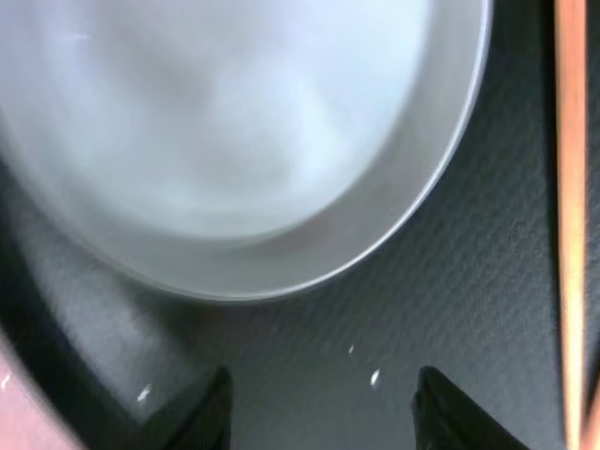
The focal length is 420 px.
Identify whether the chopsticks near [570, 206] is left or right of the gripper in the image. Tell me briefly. Right.
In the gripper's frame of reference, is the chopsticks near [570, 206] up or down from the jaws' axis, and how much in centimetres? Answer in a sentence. Shift 2.0 centimetres up to line up.
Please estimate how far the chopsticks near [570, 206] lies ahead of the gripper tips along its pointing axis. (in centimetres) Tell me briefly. About 6.1 centimetres.
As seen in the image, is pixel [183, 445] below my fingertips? Yes.
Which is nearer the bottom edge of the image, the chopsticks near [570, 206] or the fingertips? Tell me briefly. The fingertips are closer to the bottom edge than the chopsticks near [570, 206].
